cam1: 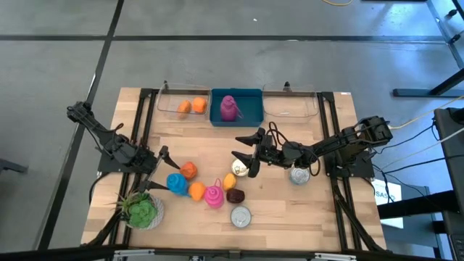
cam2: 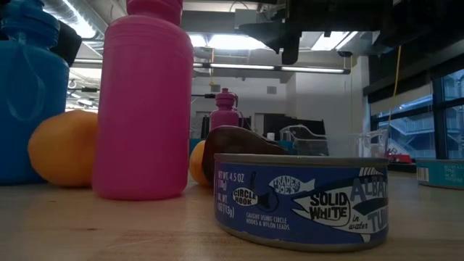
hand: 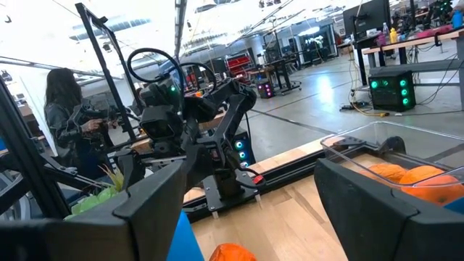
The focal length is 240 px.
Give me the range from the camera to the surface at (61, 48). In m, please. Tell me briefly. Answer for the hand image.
I'd say 4.01 m.
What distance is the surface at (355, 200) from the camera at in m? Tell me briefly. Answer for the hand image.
It's about 0.08 m away.
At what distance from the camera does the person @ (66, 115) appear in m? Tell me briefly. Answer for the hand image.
Roughly 1.68 m from the viewpoint.
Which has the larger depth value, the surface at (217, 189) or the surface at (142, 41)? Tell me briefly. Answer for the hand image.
The surface at (142, 41) is further.
